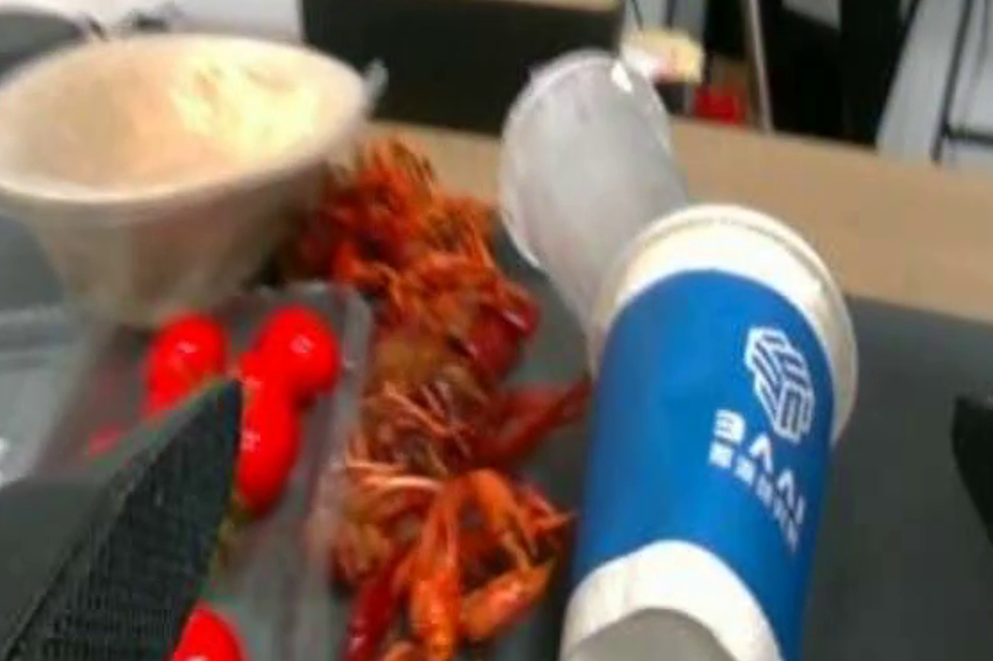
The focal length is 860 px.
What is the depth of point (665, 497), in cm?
22.2
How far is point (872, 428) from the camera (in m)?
0.371
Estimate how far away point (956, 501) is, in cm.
33.5
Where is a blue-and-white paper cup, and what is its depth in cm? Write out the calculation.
Location: (722, 342)
Opposite edges: (588, 470), (819, 515)
Apparent size = sqrt((819 - 588)^2 + (515 - 470)^2) = 235 px
True size ≈ 6.7 cm
Depth = focal length * true size / apparent size = 860 * 6.7 / 235 = 24.5 cm
